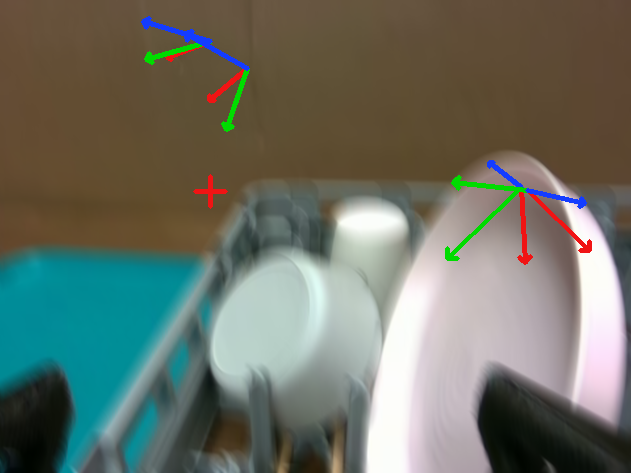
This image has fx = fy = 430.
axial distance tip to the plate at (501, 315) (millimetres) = 106
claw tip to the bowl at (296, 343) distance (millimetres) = 144
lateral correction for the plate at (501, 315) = right
